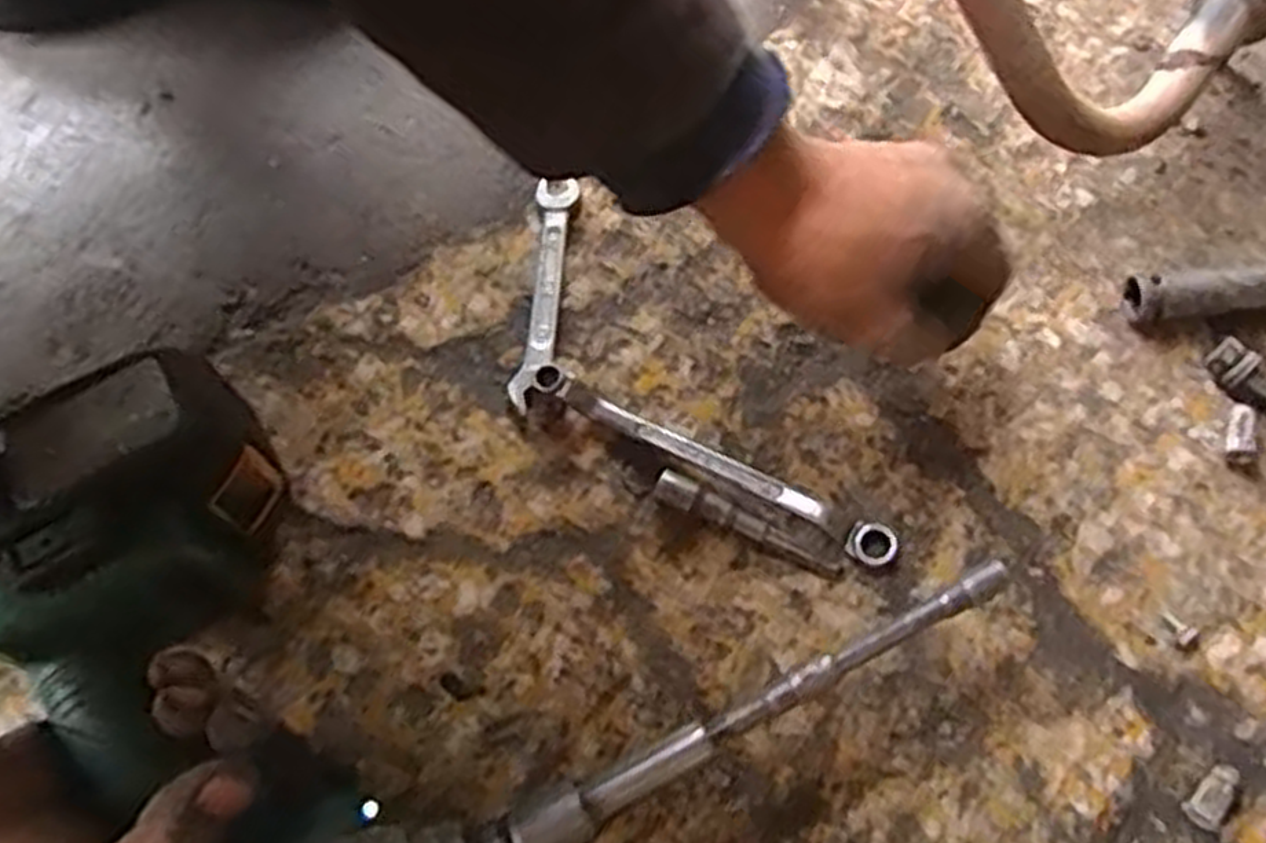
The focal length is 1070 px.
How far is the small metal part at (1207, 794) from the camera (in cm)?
40.7
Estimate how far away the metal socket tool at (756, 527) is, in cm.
43.9
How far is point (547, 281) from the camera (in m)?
0.477
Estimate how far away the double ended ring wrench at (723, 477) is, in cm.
44.8
